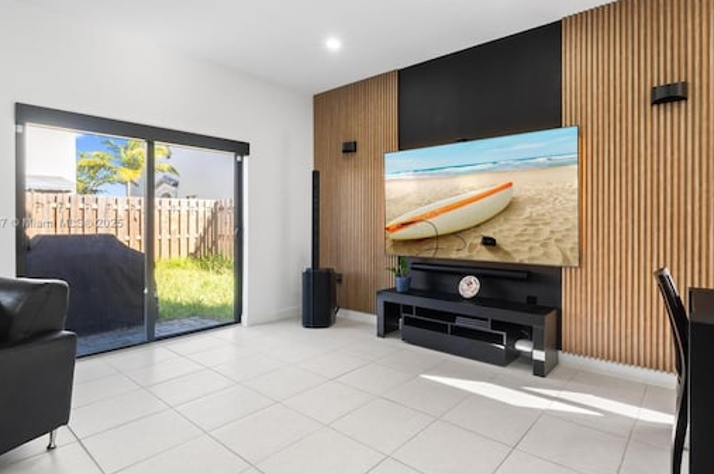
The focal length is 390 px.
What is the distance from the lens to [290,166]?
5.41m

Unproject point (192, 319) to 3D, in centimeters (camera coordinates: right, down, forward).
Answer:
(-190, 96, 480)

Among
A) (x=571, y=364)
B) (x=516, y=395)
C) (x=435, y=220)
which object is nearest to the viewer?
(x=516, y=395)

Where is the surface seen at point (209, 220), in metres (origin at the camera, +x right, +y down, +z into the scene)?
(-1.74, -0.21, 4.84)

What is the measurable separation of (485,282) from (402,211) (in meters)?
1.25

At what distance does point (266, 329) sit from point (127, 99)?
286cm

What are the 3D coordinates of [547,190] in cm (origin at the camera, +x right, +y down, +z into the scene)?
(174, -43, 337)

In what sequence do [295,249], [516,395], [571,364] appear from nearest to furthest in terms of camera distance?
[516,395] < [571,364] < [295,249]

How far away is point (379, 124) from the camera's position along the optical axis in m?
4.80

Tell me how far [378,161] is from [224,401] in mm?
3101

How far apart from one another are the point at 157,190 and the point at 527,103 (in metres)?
3.93

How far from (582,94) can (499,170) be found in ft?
3.15

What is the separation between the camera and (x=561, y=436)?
2268 mm

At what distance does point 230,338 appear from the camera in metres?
4.48

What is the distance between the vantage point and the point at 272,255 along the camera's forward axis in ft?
17.2

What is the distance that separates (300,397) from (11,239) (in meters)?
2.70

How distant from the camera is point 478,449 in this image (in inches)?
86.3

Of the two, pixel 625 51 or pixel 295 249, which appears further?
pixel 295 249

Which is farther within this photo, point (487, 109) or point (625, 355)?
point (487, 109)

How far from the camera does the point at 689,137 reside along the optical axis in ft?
8.78

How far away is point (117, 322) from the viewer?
4.26 meters

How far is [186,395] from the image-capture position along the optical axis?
3026 millimetres

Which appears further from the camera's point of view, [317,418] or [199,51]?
[199,51]
